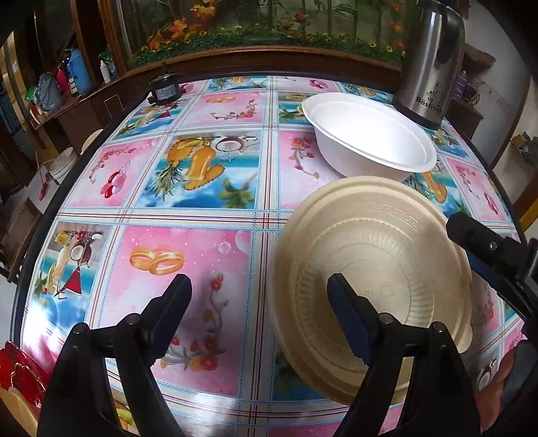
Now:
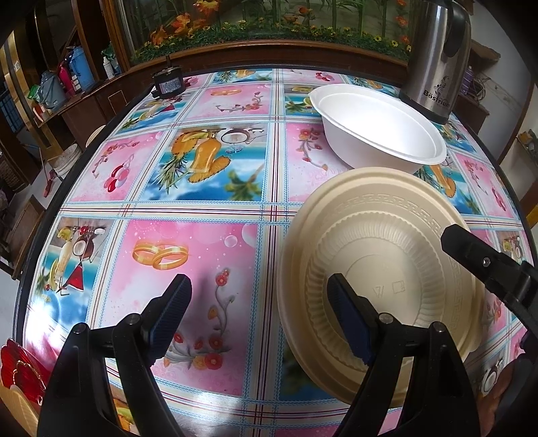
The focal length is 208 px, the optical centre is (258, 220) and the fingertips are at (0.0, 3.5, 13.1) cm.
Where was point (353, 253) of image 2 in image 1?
[343, 259]
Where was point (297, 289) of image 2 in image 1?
[288, 294]
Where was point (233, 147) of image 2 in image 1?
[227, 155]
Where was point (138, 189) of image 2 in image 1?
[134, 196]
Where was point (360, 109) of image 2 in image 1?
[352, 117]
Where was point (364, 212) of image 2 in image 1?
[353, 220]
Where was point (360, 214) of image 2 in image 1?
[349, 221]
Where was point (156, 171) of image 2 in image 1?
[152, 178]
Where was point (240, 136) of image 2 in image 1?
[234, 144]
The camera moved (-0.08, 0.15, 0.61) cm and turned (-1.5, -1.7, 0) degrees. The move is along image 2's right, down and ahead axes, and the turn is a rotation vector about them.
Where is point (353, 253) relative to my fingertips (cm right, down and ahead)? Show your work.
In image 1: (343, 259)
Lens distortion: small
Without the rotation = (343, 259) rotated by (1.5, 1.7, 0) degrees = (350, 254)
Parallax in x = 350 - 353 = -3 px, too small to triangulate
Depth ≈ 14.2 cm
Right of the camera ≈ 7.1 cm
Down from the camera ≈ 2.5 cm
From the fingertips = (right, down, depth) - fingertips = (7.1, 2.5, 14.2) - (0.0, 3.5, 13.1) = (7.1, -1.0, 1.1) cm
Between the fingers? no
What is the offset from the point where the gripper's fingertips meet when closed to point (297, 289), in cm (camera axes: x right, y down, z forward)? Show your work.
In image 1: (288, 294)
Lens distortion: small
Without the rotation = (288, 294) rotated by (1.5, 1.7, 0) degrees = (294, 288)
Parallax in x = 294 - 297 = -3 px, too small to triangulate
Depth ≈ 9.0 cm
Right of the camera ≈ 1.8 cm
Down from the camera ≈ 3.2 cm
From the fingertips = (right, down, depth) - fingertips = (1.8, 3.2, 9.0) - (0.0, 3.5, 13.1) = (1.8, -0.3, -4.1) cm
Between the fingers? maybe
